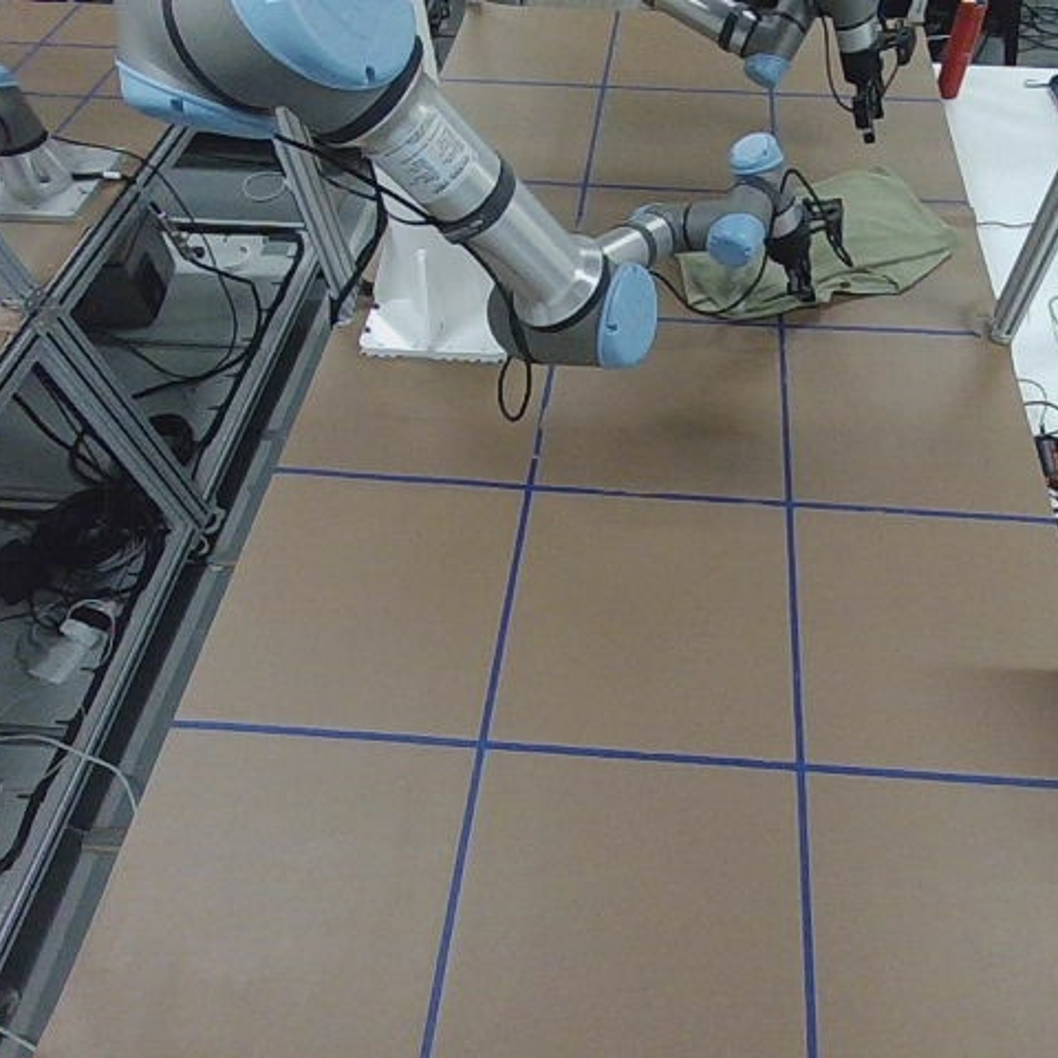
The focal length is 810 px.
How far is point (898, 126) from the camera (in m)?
1.858
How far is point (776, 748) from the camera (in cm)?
101.9
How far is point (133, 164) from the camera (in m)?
1.802
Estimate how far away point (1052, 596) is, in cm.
114.4
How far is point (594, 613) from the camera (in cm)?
112.7
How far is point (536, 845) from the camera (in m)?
0.952
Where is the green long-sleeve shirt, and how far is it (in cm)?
(891, 236), 160.1 cm
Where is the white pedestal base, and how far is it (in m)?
(439, 307), 1.405 m
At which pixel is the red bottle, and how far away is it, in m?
(964, 34), 1.998 m
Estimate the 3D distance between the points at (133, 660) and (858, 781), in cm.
171.3
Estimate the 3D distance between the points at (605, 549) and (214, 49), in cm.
75.4
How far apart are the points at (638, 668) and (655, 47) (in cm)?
170.2
